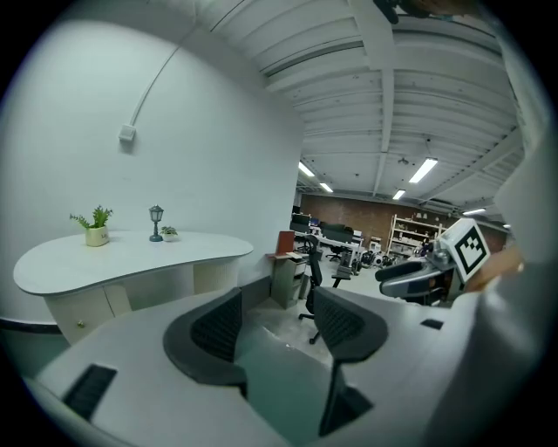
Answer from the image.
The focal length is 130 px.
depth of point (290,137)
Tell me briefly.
Depth: 179 cm.
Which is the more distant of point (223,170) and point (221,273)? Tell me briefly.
Farther: point (223,170)
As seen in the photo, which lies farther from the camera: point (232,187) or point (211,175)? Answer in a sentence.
Point (232,187) is the more distant one.
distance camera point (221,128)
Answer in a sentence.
It's roughly 96 cm from the lens.
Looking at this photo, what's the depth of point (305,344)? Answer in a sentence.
I'd say 113 cm.
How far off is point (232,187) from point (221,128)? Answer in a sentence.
The distance is about 55 cm.
